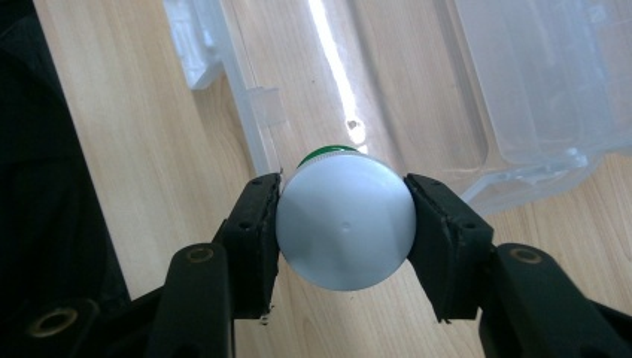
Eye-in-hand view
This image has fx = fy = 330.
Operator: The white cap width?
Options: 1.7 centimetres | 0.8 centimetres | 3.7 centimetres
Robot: 3.7 centimetres
